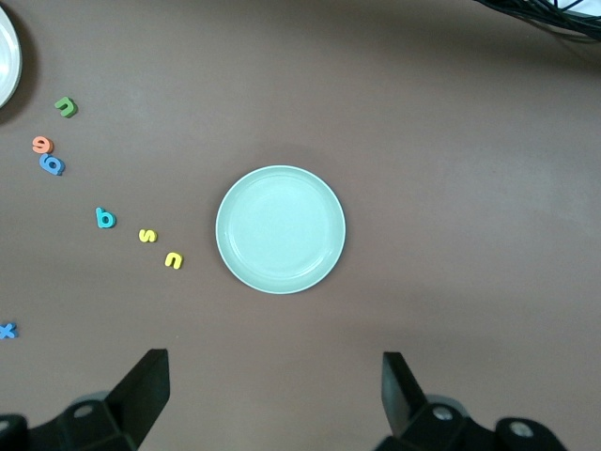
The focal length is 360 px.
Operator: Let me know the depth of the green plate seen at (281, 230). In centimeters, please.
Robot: 57.8 cm.
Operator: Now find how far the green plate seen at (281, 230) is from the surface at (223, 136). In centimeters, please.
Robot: 17.2 cm.
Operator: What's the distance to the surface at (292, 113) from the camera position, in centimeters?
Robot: 56.2 cm.
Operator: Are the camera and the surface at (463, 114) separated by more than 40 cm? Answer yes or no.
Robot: Yes.
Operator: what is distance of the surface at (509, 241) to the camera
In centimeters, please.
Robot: 59.5 cm.
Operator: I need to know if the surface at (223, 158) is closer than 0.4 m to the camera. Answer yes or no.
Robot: No.
